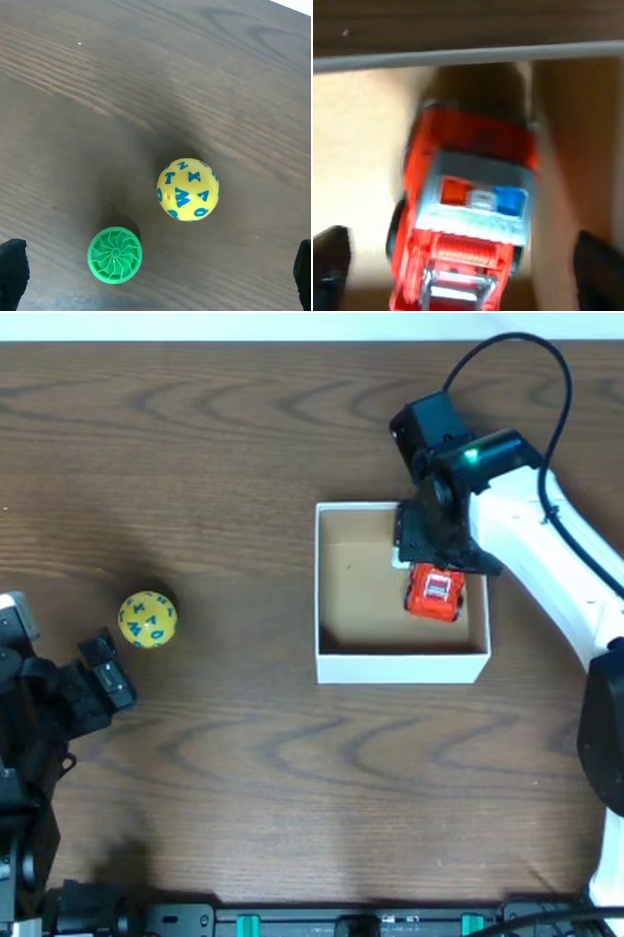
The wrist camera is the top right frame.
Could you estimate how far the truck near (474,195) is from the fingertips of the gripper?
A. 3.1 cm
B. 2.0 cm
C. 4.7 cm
B
